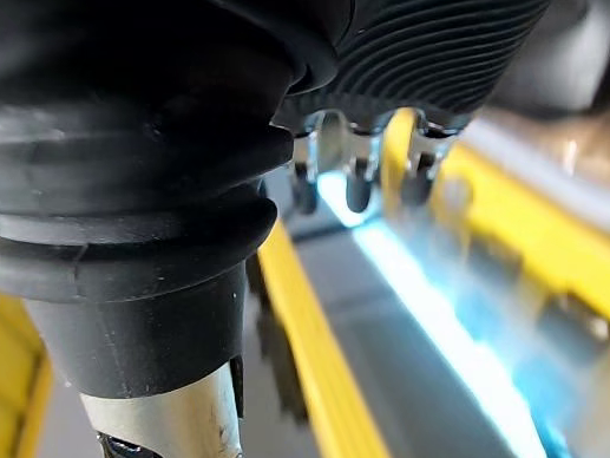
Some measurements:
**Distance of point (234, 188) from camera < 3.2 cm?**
No

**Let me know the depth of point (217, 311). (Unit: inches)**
3.0 in

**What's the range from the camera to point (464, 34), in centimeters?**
9.1 cm

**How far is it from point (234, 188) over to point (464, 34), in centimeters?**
7.0 cm

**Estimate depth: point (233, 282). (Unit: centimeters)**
7.9 cm

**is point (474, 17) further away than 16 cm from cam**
No

